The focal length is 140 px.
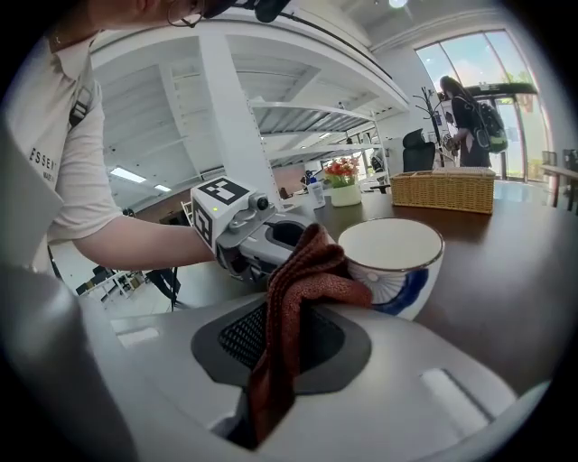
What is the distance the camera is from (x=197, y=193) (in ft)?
0.47

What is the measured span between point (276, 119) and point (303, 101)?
206.2 centimetres

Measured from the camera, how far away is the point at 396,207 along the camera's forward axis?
36.4 centimetres

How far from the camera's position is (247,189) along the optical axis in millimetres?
187

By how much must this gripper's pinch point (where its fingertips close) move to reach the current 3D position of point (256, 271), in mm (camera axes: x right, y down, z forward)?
(-39, 15, 86)

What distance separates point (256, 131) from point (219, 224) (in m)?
0.88

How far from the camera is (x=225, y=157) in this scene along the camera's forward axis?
2.471 feet

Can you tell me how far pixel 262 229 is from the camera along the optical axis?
6.66 inches

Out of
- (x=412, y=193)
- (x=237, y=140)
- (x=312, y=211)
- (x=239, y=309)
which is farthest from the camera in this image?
(x=237, y=140)

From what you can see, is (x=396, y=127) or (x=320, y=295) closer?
(x=320, y=295)

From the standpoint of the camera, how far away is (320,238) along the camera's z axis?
3.70 inches

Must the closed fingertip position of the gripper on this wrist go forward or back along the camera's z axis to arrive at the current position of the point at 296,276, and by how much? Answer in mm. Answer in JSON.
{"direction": "back", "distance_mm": 19}

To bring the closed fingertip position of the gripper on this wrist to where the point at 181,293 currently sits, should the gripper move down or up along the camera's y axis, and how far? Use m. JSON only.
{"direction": "down", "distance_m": 0.109}

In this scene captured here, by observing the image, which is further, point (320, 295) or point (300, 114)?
point (300, 114)

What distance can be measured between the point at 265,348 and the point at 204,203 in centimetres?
15.4

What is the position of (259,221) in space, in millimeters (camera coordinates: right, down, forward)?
(-37, -5, 178)

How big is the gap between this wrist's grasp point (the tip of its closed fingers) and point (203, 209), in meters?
0.12

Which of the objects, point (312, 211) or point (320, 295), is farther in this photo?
point (312, 211)

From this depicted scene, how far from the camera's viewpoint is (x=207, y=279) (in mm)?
298

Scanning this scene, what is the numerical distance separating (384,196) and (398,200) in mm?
161

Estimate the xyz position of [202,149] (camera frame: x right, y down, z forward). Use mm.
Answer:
(-2262, -2032, 3030)

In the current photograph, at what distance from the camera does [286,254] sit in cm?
13.8

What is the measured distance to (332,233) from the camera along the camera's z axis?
1.129 feet

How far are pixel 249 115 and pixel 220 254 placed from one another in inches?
37.76

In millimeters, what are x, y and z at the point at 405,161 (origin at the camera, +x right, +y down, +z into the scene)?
(1283, -695, 1118)

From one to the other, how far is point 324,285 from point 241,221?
0.12 m

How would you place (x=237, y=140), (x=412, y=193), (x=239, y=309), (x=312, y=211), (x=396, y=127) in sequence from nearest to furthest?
(x=239, y=309)
(x=412, y=193)
(x=312, y=211)
(x=237, y=140)
(x=396, y=127)
